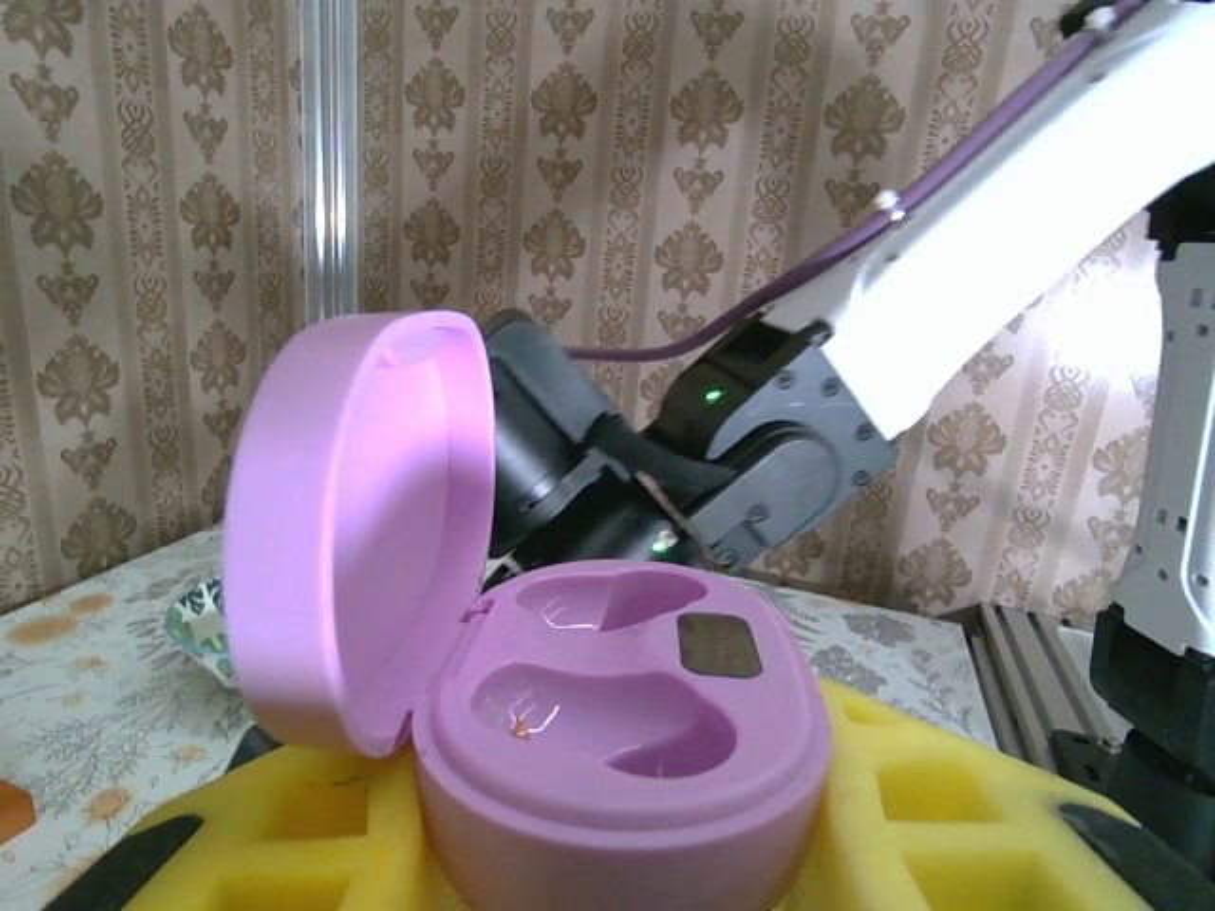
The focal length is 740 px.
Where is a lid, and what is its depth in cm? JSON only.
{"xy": [361, 492], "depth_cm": 7.3}
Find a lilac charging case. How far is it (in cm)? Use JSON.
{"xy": [614, 722], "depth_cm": 7.1}
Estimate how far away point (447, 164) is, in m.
0.767
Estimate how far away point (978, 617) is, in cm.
70.4
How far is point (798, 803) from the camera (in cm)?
5.9
